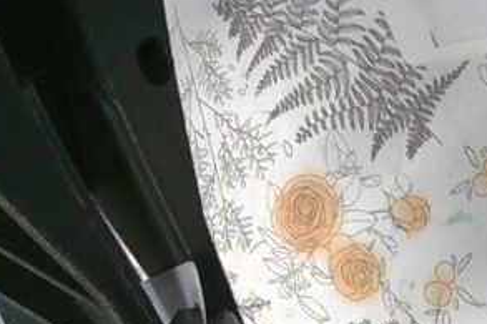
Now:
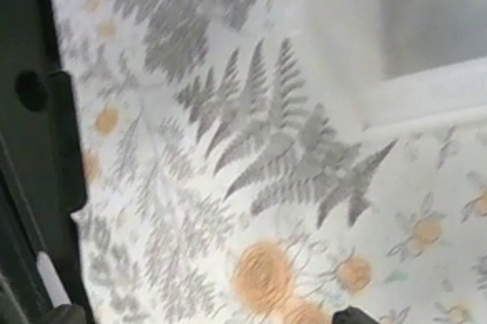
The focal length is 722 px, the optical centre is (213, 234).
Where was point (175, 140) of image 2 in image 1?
[212, 57]
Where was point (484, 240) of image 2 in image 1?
out of view
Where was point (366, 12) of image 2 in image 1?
out of view
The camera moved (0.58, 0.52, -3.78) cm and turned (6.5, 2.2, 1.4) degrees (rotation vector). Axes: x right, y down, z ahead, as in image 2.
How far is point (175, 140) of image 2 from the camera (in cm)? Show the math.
Match in image 1: (212, 57)
Lens distortion: small
Without the rotation = (212, 57) rotated by (-6.5, -2.2, -1.4) degrees = (181, 142)
Shift in x = 181 - 175 = 6 px, too small to triangulate
Estimated depth ≈ 46.0 cm
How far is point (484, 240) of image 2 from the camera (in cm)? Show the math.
Match in image 1: out of view, so can't triangulate
Estimated depth ≈ 33.2 cm
